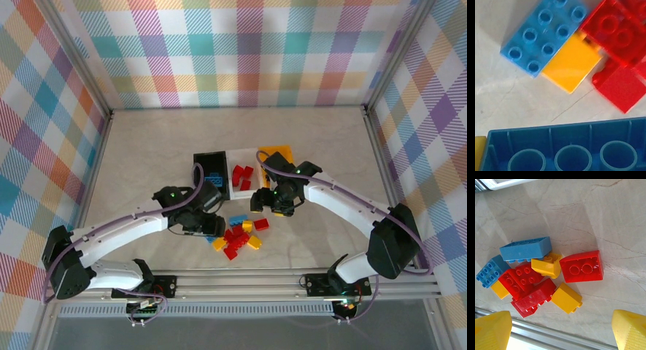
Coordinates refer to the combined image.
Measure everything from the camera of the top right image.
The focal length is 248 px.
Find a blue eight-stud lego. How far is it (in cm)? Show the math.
Location: (544, 29)
Edges: (528, 16), (563, 45)
Size in pixels = √((563 - 528)² + (45 - 16)²) = 45 px
True size ≈ 3.1 cm
Distance from the camera = focal length · true size / size in pixels = 248 · 3.1 / 45 = 17.1 cm
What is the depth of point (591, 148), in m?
0.10
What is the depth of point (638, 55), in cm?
18.3
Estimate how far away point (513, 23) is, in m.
0.18
